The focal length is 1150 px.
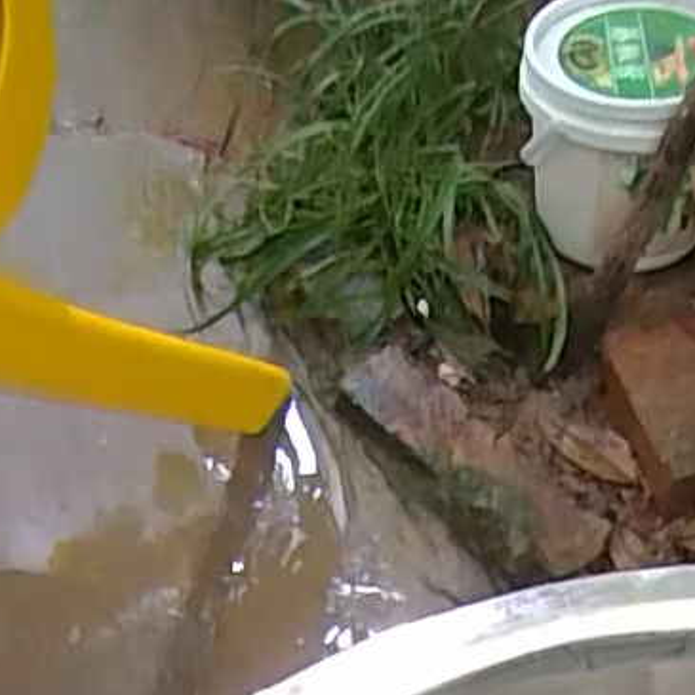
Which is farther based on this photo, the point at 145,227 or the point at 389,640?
the point at 145,227

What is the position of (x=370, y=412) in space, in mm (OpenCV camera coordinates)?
(13, 37, 663)

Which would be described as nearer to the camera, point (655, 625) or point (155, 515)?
point (655, 625)

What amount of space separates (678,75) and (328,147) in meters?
0.220

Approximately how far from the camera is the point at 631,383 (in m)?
0.632

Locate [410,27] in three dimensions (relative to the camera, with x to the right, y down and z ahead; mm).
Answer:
(41, -206, 744)

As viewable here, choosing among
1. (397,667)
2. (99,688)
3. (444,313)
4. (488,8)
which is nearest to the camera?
(397,667)

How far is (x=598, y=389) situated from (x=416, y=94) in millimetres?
243

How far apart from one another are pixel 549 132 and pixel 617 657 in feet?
1.053

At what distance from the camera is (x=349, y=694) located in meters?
0.397

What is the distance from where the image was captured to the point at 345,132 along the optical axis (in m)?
0.724

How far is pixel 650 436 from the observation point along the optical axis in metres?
0.618

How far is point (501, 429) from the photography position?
65.7 centimetres

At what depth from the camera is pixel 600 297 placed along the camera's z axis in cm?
65.5

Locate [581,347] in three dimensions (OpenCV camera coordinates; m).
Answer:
(0.135, 0.000, 0.665)

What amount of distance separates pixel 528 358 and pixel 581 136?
0.133m

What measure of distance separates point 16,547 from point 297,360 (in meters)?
0.229

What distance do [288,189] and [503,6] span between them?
207mm

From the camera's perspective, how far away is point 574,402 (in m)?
0.669

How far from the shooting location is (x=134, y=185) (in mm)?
861

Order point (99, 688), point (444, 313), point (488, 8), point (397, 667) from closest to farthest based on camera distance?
point (397, 667), point (99, 688), point (444, 313), point (488, 8)

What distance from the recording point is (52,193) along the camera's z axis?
0.844 meters

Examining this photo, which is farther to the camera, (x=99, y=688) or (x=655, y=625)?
(x=99, y=688)
